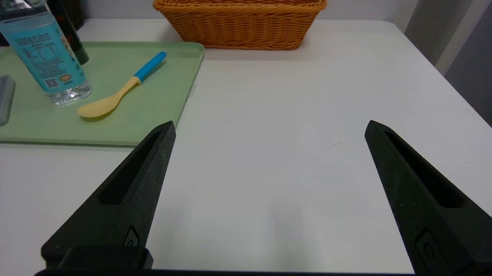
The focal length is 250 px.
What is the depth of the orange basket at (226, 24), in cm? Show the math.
Real size ≈ 24.5 cm
Opposite edges: (171, 24), (311, 24)
Apparent size = 311 - 171 = 140 px
Distance from the camera = focal length · real size / apparent size = 250 · 24.5 / 140 = 43.8 cm
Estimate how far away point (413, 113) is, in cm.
33.3
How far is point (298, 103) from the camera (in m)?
0.353
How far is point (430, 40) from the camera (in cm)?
61.0
